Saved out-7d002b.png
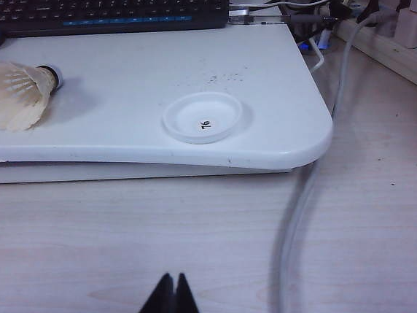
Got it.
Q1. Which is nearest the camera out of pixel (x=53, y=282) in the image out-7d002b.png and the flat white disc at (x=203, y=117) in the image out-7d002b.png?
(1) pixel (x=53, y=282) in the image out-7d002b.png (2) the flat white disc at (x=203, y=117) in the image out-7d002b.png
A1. 1

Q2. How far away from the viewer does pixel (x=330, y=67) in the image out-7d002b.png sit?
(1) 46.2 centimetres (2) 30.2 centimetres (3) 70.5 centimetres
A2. 1

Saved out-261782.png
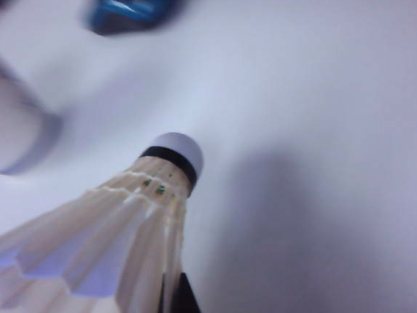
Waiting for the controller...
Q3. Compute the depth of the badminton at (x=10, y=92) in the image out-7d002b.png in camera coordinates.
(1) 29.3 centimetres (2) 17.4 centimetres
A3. 1

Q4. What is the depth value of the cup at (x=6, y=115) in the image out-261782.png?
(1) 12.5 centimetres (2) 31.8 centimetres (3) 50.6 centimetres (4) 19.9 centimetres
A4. 4

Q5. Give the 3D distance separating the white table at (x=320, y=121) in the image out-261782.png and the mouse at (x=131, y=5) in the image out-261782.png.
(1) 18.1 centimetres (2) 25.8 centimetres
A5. 1

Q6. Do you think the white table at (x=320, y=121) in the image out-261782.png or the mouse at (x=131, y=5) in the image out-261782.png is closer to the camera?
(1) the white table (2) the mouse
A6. 1

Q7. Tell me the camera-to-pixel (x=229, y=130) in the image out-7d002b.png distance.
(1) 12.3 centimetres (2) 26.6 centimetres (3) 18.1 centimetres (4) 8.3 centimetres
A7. 2

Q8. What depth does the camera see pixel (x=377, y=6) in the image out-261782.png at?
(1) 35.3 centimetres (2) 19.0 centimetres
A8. 2

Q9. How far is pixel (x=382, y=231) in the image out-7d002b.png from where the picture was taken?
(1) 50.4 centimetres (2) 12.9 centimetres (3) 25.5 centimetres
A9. 3

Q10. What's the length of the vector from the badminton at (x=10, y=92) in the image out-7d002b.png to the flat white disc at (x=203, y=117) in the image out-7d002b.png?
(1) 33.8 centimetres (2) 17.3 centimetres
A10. 2

